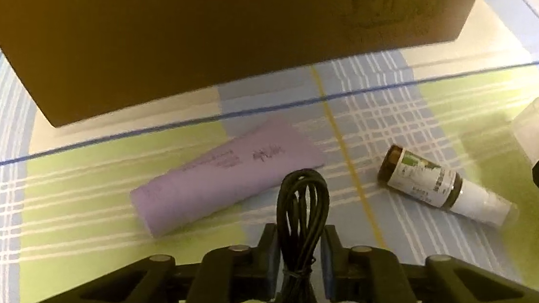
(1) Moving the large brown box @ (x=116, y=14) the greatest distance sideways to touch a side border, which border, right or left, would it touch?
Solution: Right
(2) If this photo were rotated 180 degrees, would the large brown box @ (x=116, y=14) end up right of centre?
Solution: Yes
